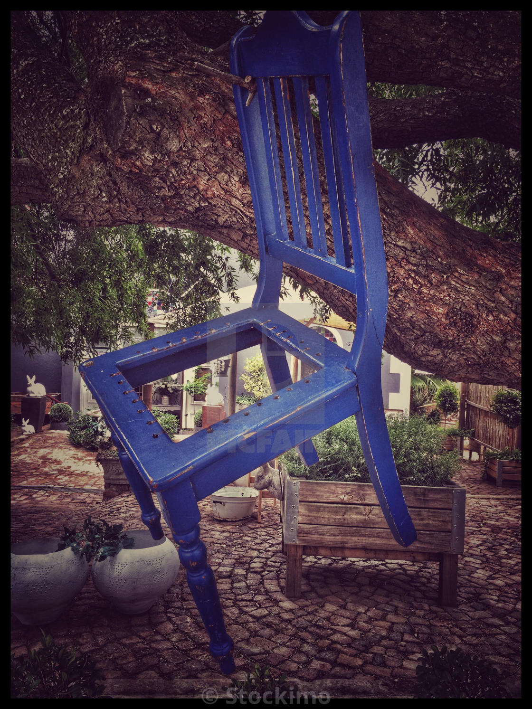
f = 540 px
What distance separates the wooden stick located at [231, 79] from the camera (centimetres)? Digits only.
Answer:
106.9
